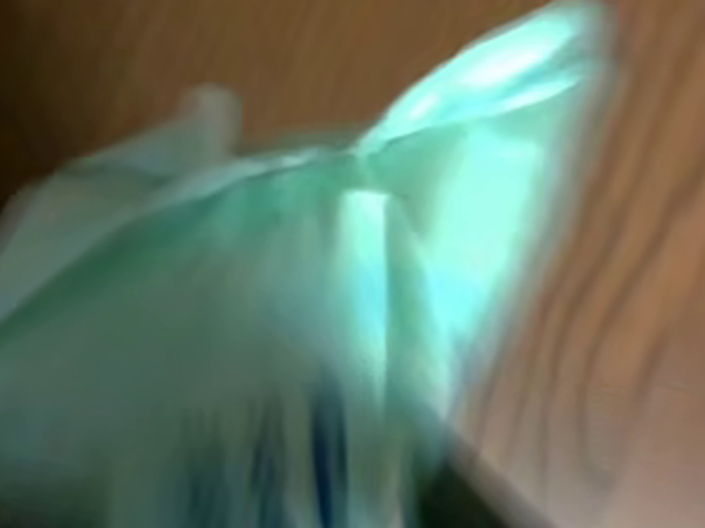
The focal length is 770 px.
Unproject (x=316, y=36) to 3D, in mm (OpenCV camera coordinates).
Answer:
(-9, -54, 178)

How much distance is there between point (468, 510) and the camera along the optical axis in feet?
0.23

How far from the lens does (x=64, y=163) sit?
0.505 ft

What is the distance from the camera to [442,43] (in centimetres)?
19.3

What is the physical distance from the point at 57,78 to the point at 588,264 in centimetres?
14.5

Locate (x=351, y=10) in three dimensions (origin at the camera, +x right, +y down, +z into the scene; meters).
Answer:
(0.000, -0.061, 0.182)

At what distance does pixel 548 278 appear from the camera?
0.21 m

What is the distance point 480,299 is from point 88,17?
0.375 feet

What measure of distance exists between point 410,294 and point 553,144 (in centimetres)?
5.9

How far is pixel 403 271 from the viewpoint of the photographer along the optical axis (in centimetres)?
17.9

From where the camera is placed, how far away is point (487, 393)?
0.669ft

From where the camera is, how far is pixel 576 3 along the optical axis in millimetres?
210

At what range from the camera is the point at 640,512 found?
0.23 m

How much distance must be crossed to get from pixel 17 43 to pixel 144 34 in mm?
27

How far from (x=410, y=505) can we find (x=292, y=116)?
120 mm

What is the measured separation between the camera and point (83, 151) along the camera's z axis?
156 mm

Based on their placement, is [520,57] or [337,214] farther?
[520,57]

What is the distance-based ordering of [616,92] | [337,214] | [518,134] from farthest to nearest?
1. [616,92]
2. [518,134]
3. [337,214]

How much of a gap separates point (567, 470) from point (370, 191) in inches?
3.77

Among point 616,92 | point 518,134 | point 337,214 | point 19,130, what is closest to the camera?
point 19,130

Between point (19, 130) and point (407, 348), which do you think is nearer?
point (19, 130)

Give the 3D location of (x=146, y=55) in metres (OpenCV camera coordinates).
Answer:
(-0.045, -0.046, 0.161)

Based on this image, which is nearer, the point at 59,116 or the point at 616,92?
the point at 59,116
